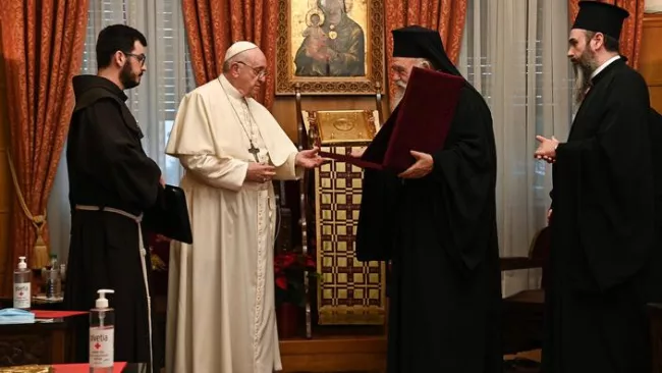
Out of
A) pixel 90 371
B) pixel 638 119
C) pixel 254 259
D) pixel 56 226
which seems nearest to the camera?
pixel 90 371

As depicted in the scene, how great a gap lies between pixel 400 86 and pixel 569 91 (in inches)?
107

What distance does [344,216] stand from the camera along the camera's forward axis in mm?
6477

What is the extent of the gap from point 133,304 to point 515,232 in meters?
3.46

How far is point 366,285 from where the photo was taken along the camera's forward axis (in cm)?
648

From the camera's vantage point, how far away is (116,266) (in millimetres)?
4816

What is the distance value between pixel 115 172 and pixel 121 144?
0.47 feet

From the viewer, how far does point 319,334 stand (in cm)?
657

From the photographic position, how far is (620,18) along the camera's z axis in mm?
5047

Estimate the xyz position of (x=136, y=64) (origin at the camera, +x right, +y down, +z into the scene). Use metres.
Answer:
(-1.00, -0.62, 4.98)

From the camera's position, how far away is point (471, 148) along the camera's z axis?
4898mm

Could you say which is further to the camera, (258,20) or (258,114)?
(258,20)

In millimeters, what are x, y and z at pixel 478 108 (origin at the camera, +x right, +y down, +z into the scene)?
(761, -403, 5016)

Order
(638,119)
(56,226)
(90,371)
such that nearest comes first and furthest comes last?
1. (90,371)
2. (638,119)
3. (56,226)

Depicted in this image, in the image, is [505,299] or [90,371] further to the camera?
[505,299]

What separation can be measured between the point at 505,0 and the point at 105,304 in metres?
4.93

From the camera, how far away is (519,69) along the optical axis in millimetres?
7301

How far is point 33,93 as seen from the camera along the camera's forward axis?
6.68 metres

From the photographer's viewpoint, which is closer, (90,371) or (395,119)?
(90,371)

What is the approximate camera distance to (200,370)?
5535mm

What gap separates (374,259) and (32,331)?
6.32ft

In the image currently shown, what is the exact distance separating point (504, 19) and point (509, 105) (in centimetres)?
64

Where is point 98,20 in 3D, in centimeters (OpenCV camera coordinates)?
(-166, -118, 693)
